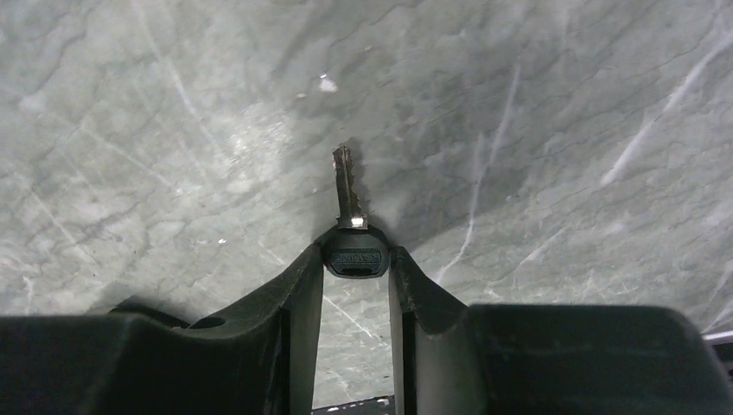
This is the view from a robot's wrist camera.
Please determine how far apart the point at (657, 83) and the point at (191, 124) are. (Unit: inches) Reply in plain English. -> The point at (657, 83) and the point at (191, 124) are 5.3 in apart.
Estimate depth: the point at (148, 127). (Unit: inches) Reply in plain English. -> The estimated depth of the point at (148, 127) from the camera is 4.4 in.
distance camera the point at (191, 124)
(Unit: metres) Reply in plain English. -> The distance from the camera to the point at (191, 124) is 0.112 m.
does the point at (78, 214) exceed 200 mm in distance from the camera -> no
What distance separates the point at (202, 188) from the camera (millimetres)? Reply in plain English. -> The point at (202, 188) has a depth from the camera of 129 mm.
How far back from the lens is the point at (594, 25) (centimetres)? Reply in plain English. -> Relative to the camera, the point at (594, 25) sits at a depth of 9.3 cm.
